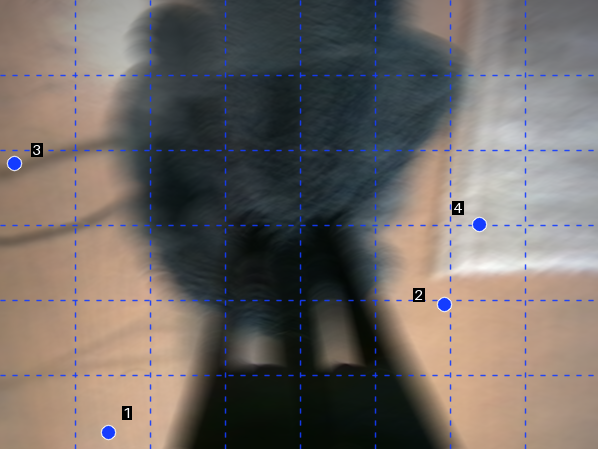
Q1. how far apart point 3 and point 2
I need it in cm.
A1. 27.7 centimetres

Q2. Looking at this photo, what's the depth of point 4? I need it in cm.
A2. 32.4 centimetres

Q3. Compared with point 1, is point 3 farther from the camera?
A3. no

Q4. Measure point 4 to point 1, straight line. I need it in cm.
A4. 28.9 centimetres

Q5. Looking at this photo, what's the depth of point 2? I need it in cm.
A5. 34.9 centimetres

